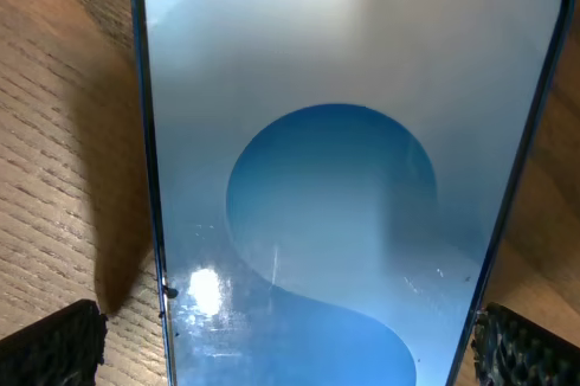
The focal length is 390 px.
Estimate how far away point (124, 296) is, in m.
0.100
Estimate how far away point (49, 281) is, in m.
0.097
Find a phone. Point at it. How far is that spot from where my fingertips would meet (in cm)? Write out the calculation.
Where the fingertips would meet: pixel (288, 323), depth ≈ 9.5 cm
Phone: pixel (343, 88), depth ≈ 7.1 cm
Ahead = object depth - fingertip depth = 7.1 - 9.5 = -2.4 cm
Right of the fingertips ≈ 1.0 cm
Down from the fingertips ≈ -5.2 cm
Total distance = √(ahead² + right² + down²) = √((-2.4)² + 1.0² + (-5.2)²) = 5.8 cm
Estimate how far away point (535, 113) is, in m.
0.074
